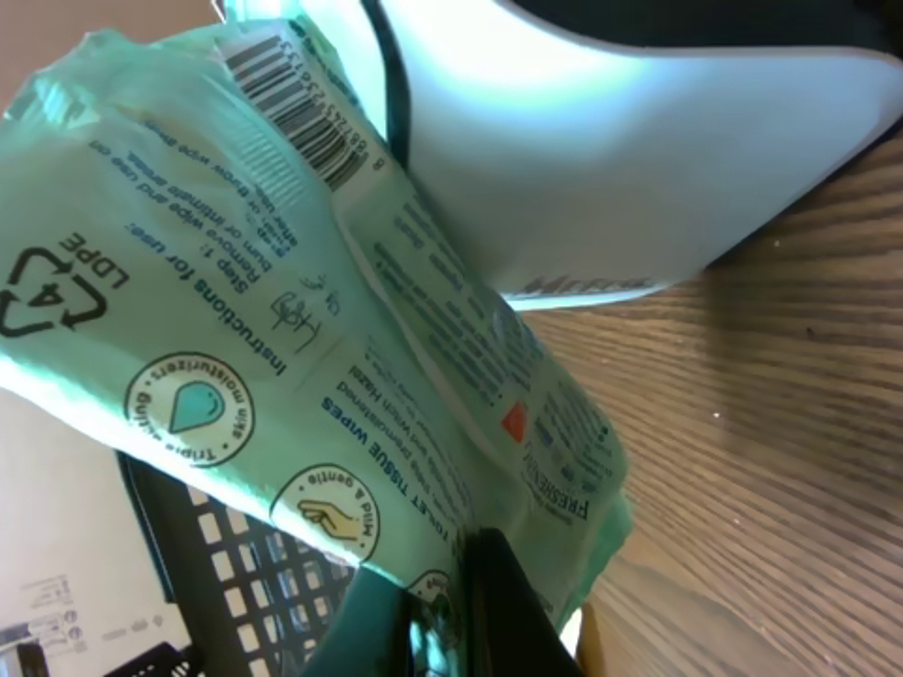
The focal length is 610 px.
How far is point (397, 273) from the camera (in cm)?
8.2
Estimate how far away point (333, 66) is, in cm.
8.1
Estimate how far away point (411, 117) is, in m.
0.079
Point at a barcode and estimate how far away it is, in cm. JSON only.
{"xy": [273, 78], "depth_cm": 7.8}
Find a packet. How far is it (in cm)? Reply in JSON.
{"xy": [170, 260], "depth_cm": 6.7}
